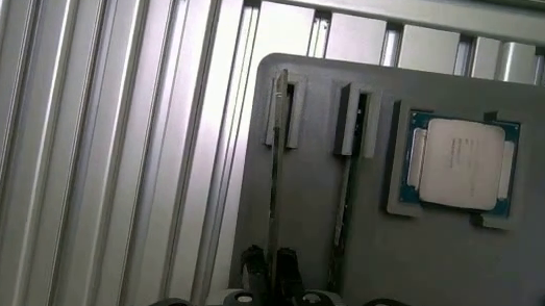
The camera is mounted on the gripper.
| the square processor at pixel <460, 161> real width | 53 millimetres. |
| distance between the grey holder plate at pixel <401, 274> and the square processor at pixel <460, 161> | 65 millimetres. |
